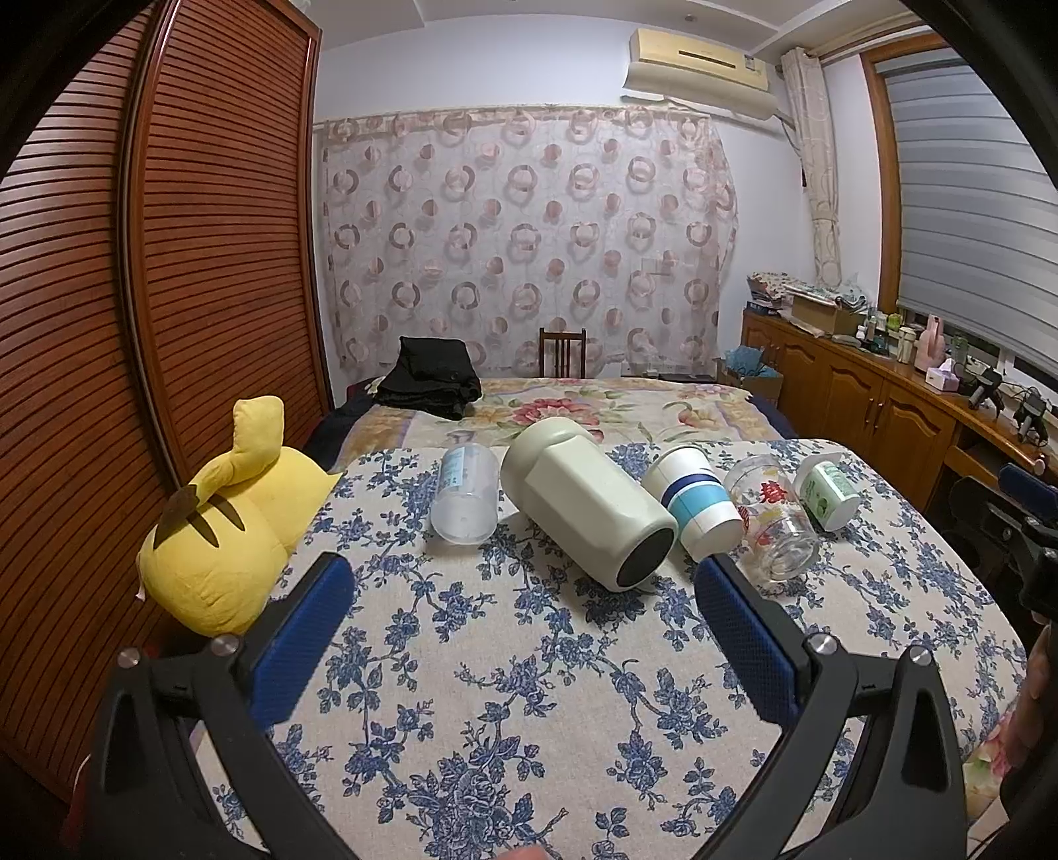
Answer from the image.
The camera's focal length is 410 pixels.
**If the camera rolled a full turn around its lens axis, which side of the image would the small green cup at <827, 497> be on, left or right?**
Right.

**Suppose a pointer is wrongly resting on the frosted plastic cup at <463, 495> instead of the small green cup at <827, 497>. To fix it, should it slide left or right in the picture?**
Right.

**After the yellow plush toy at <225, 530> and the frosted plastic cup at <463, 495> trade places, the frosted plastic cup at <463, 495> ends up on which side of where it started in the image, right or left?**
Left.

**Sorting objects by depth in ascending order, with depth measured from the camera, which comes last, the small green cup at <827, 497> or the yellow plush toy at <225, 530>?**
The yellow plush toy.

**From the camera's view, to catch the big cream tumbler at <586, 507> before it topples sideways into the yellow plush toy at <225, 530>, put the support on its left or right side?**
Left.

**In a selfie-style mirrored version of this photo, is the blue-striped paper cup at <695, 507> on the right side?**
No.

